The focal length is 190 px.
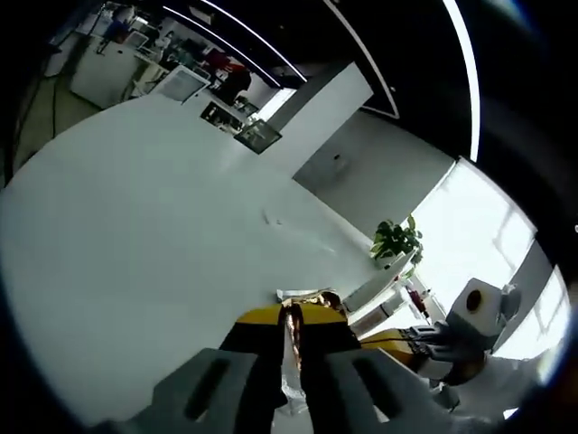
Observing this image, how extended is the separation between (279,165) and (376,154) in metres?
1.667

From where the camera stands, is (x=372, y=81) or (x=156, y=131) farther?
(x=372, y=81)

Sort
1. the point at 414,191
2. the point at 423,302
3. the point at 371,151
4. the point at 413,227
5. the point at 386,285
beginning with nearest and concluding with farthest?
the point at 386,285 < the point at 413,227 < the point at 423,302 < the point at 414,191 < the point at 371,151

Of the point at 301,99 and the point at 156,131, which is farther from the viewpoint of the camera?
the point at 301,99

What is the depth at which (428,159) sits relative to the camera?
231.4cm

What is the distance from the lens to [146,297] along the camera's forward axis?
0.384ft

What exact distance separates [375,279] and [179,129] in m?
0.585

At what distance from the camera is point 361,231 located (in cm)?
267.8

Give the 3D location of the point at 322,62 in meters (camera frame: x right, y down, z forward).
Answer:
(0.630, -3.218, 2.978)

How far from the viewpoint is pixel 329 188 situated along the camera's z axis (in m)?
3.301

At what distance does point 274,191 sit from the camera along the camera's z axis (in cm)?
63.2

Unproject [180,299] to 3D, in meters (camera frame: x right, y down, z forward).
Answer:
(-0.104, 0.076, 0.143)

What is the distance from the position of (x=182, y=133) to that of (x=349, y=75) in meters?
2.866

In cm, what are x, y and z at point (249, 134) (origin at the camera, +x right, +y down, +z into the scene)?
(-49.1, -95.2, 200.3)

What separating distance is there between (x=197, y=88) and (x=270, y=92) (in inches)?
213.21

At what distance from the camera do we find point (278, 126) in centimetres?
261.4

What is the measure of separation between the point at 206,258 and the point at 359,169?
10.532ft

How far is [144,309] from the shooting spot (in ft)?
0.349

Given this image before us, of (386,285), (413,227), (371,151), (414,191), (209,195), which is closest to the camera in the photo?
(386,285)

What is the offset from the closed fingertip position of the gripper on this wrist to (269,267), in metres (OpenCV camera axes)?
(-0.034, 0.027, 0.167)

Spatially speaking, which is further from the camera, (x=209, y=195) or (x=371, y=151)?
(x=371, y=151)

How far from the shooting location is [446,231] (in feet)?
6.289

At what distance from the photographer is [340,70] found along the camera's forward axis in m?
2.162

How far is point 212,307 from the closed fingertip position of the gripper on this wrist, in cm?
9.5

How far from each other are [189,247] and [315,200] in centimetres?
98.5

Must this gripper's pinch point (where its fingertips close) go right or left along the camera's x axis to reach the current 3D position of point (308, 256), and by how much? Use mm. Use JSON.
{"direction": "right", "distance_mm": 39}

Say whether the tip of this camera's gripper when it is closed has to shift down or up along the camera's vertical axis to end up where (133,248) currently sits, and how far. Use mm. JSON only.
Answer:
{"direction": "up", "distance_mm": 21}
